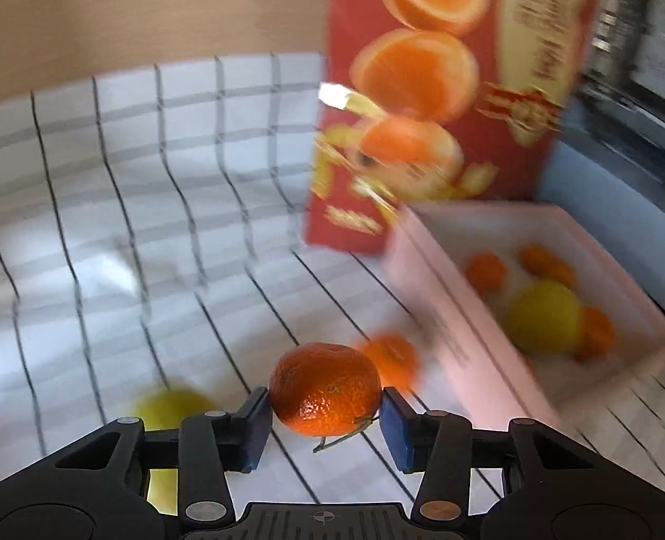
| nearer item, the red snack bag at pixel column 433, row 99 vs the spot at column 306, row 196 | red snack bag at pixel column 433, row 99 |
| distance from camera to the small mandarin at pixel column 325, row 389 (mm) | 125 |
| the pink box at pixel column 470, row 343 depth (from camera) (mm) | 239 |
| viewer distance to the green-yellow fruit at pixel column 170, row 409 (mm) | 161 |
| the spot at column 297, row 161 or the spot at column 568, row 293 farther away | spot at column 297, row 161 |
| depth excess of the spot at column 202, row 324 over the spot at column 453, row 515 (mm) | 216 |
